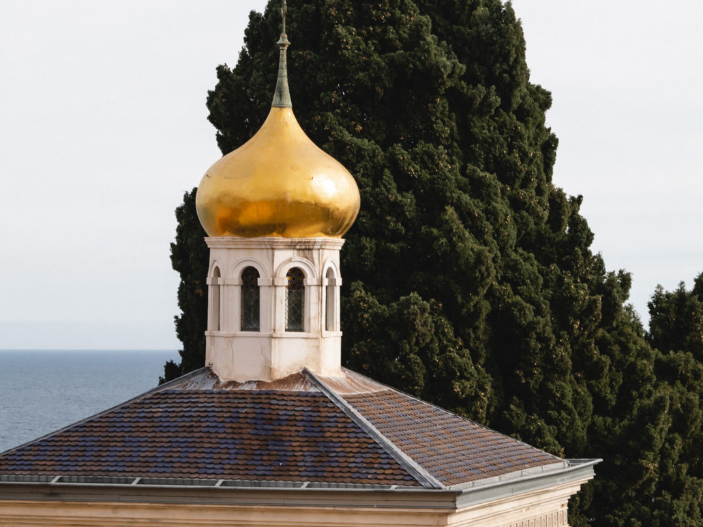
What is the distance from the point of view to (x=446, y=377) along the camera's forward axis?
24125mm

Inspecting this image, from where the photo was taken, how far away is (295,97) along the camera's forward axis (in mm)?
25951

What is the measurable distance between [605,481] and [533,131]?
6.15 meters

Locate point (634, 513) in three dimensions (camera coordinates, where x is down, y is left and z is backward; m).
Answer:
(4.03, -4.55, -25.42)

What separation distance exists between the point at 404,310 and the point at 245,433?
7170 millimetres

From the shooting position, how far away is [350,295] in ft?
79.2

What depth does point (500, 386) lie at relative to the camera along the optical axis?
25583mm

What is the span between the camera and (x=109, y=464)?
1698 centimetres

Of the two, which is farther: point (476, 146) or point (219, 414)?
point (476, 146)

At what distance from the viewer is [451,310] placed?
24835 mm

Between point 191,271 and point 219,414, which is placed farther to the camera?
point 191,271

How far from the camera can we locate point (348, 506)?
15746 mm

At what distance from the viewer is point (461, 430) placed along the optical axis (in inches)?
745

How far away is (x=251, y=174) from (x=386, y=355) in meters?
6.11

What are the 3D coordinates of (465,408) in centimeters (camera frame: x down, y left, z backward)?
(219, -173, -2418)

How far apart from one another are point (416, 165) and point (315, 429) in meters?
9.00

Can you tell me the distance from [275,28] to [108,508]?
1236 cm

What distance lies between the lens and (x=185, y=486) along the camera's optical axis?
53.4ft

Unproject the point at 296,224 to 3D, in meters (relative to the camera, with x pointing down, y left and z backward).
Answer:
(-0.45, 0.63, -18.77)

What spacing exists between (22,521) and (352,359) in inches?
318

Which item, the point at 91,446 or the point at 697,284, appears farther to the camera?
the point at 697,284
